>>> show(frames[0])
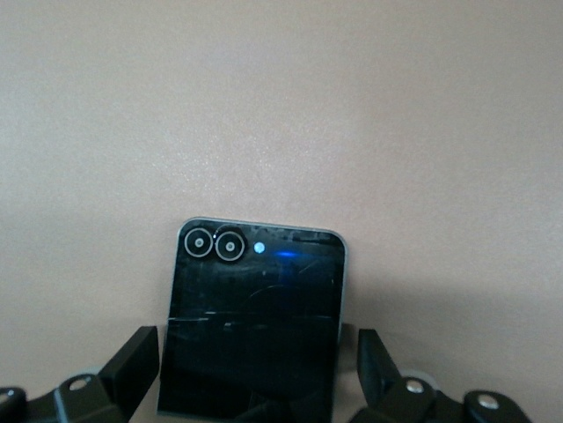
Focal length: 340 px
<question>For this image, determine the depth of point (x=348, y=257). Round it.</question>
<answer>15 cm</answer>
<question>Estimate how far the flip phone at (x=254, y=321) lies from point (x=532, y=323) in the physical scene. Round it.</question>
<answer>12 cm</answer>
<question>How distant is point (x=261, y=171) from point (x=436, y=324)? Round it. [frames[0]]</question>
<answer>11 cm</answer>
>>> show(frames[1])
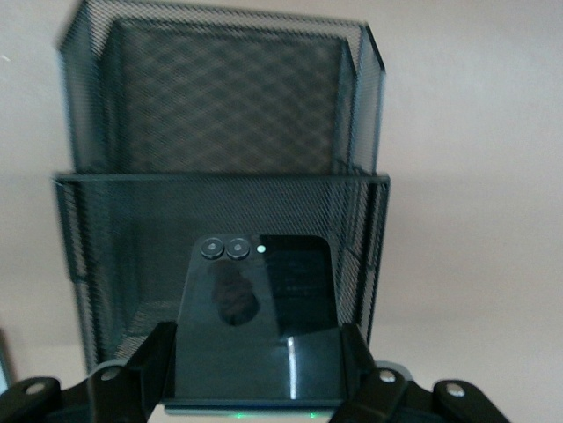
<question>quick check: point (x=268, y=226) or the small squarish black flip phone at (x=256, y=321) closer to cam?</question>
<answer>The small squarish black flip phone at (x=256, y=321)</answer>
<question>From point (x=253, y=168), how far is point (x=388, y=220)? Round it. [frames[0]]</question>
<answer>7 cm</answer>
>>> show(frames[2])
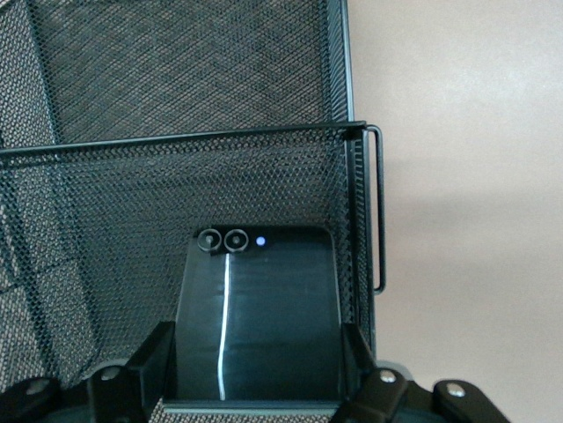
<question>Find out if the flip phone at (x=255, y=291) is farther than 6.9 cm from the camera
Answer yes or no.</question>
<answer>Yes</answer>
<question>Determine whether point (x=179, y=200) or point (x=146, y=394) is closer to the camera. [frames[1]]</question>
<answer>Point (x=146, y=394)</answer>
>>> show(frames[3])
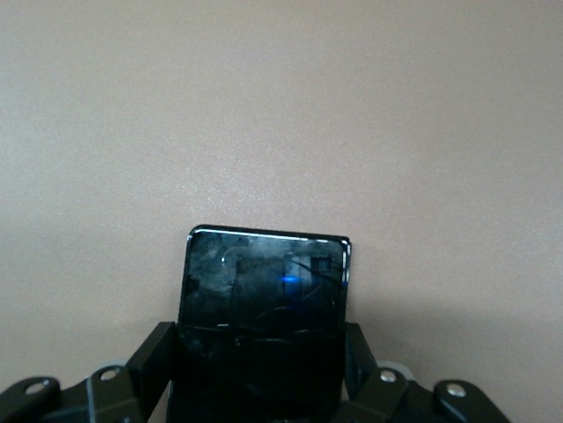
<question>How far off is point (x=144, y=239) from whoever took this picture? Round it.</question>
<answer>16 cm</answer>
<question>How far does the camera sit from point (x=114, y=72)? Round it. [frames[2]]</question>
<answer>29 cm</answer>
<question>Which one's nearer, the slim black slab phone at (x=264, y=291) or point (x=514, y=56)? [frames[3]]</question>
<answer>The slim black slab phone at (x=264, y=291)</answer>
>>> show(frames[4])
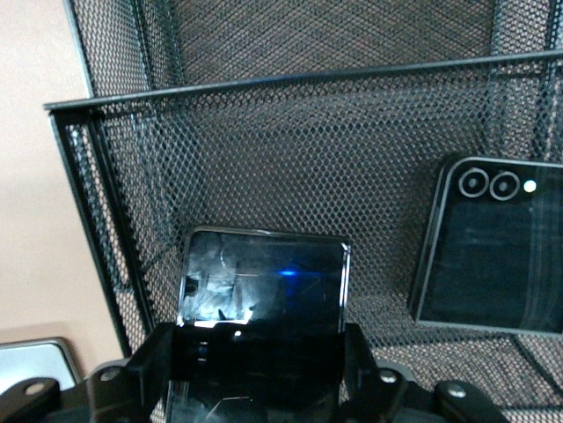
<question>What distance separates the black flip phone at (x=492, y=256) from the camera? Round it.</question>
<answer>15 cm</answer>
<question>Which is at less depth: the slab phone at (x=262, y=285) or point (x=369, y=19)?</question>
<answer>The slab phone at (x=262, y=285)</answer>
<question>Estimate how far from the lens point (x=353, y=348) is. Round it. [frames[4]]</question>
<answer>13 cm</answer>
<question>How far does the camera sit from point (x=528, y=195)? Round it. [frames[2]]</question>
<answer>31 cm</answer>
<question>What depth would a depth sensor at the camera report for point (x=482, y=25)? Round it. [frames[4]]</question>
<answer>25 cm</answer>
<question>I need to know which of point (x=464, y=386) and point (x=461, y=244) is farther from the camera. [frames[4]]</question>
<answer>Point (x=461, y=244)</answer>
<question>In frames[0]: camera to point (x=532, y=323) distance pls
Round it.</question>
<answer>15 cm</answer>
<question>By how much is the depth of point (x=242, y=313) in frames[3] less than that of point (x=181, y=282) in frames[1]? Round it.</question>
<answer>28 cm</answer>
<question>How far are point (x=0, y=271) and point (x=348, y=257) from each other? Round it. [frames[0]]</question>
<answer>17 cm</answer>
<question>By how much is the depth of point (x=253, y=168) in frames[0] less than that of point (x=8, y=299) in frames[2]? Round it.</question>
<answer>8 cm</answer>
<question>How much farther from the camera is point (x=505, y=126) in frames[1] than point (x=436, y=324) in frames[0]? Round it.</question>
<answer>29 cm</answer>
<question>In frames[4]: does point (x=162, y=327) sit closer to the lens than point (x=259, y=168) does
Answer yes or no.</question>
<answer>Yes</answer>
